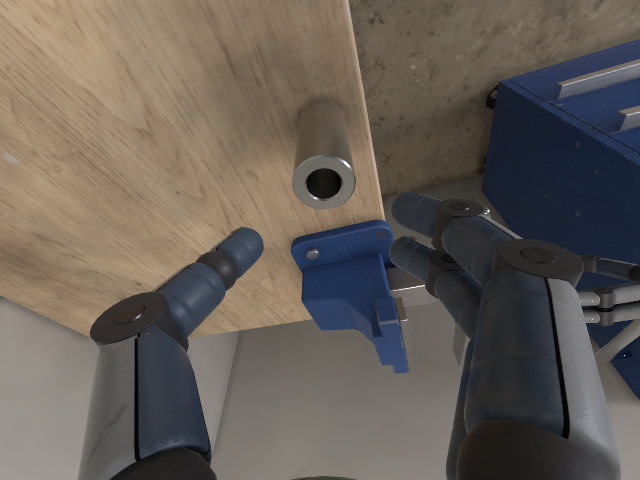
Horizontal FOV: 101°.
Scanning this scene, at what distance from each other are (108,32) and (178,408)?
0.839 feet

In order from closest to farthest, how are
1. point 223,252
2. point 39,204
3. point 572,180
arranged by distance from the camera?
point 223,252, point 39,204, point 572,180

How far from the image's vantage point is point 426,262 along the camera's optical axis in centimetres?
11.1

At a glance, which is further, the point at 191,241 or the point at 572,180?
the point at 572,180

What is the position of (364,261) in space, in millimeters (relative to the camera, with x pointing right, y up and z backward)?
(56, -27, -330)

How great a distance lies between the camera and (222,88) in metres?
0.213

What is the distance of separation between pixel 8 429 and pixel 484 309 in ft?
2.244

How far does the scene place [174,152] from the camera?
0.252 metres

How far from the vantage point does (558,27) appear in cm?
87.7

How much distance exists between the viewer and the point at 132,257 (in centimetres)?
36.0

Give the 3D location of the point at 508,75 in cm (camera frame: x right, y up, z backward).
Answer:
(70.2, 61.2, -97.6)

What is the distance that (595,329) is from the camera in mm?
691

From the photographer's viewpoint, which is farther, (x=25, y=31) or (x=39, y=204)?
(x=39, y=204)

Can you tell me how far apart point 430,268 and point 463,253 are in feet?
0.089

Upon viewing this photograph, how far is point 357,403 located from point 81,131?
851 mm

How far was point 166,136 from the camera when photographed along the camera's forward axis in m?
0.240

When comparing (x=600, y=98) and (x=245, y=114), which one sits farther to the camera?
(x=600, y=98)

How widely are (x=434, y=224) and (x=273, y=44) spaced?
18.3cm

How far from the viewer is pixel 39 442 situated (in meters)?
0.437

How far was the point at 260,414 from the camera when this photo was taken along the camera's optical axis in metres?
0.828

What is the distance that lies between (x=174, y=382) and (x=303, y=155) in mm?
131

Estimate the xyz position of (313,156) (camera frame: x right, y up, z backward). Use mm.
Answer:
(-4, 48, -151)

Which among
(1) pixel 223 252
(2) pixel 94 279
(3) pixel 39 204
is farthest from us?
(2) pixel 94 279
